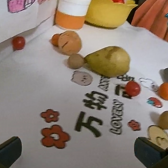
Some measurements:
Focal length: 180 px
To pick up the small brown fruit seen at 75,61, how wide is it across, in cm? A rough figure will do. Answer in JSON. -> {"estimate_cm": 3}
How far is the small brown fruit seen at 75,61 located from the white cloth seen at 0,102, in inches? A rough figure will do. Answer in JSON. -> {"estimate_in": 5}
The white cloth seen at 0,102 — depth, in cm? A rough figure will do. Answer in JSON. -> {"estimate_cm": 20}
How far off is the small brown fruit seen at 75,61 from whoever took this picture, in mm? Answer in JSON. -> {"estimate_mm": 284}
